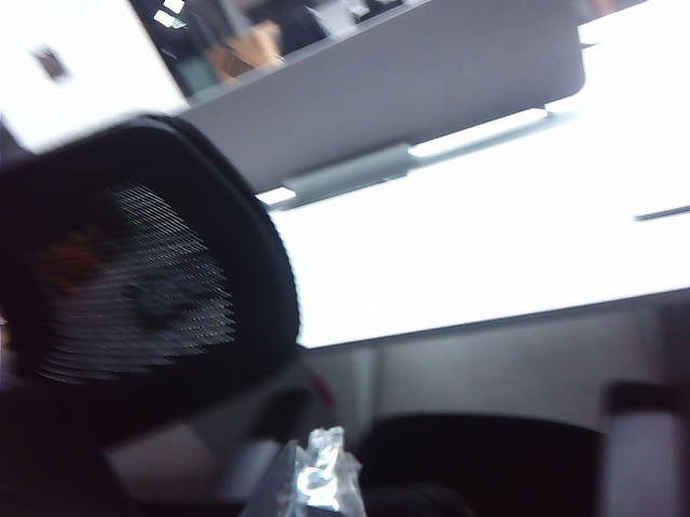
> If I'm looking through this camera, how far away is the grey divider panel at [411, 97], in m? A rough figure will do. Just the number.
1.23
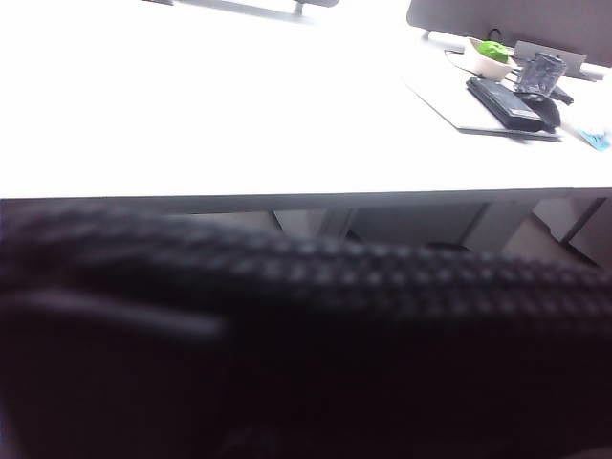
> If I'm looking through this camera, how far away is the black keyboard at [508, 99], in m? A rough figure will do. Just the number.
0.91
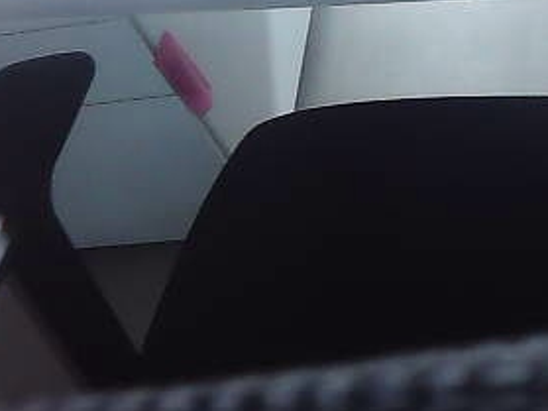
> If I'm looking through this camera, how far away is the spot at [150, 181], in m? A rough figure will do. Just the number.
1.24
